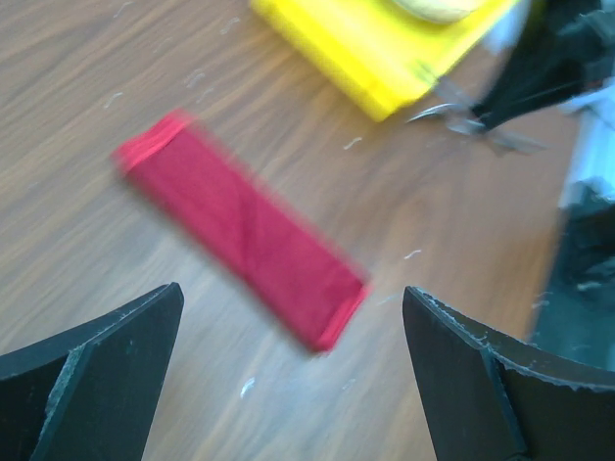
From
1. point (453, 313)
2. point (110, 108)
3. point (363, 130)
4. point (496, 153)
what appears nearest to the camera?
point (453, 313)

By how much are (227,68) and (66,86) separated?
15.8 centimetres

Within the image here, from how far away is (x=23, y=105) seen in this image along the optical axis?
1.070 feet

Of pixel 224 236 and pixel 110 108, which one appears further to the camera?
pixel 110 108

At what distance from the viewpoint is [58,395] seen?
76 mm

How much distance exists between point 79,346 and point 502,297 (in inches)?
17.48

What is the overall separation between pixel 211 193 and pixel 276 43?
0.233 meters

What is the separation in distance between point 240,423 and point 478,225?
1.133ft

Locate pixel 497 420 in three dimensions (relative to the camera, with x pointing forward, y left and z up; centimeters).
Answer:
(7.4, -3.8, -3.8)

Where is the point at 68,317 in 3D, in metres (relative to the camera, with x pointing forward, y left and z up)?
(0.279, 0.176, -0.064)

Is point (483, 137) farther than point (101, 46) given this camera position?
Yes

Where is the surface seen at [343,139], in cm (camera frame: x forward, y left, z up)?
(43.7, -4.1, 10.4)

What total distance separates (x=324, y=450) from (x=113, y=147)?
0.315 m

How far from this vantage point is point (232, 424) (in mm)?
289

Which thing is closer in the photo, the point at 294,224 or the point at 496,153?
the point at 294,224

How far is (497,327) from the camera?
16.21 inches

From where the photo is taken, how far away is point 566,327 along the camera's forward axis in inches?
17.37

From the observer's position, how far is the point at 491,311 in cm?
41.7

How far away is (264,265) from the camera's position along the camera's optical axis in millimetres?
327

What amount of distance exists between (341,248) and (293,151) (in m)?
0.115

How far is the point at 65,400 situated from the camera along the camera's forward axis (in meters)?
0.078

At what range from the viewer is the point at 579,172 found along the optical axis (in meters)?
0.579

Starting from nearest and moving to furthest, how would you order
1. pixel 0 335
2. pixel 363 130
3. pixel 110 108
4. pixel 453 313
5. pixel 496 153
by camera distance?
1. pixel 453 313
2. pixel 0 335
3. pixel 110 108
4. pixel 363 130
5. pixel 496 153
